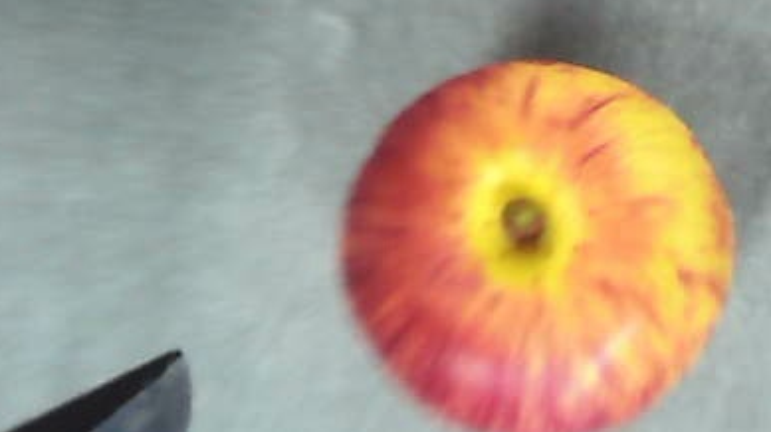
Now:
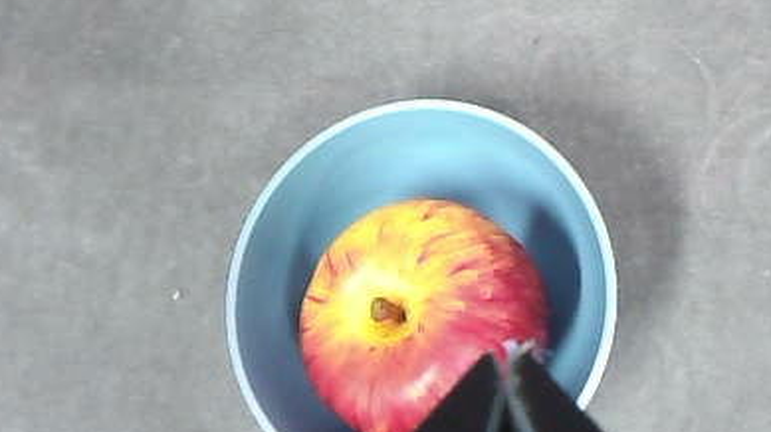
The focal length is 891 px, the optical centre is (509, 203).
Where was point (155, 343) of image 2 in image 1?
out of view
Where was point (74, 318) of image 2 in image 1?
out of view
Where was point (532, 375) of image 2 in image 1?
on the gripper
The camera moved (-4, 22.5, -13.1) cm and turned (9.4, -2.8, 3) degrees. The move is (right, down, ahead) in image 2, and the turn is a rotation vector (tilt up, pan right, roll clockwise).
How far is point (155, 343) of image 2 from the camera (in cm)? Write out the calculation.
Same point in image 1: out of view, so can't triangulate
Depth by eye ≈ 34.1 cm
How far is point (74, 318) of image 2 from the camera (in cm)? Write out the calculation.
Same point in image 1: out of view, so can't triangulate
Depth by eye ≈ 34.9 cm
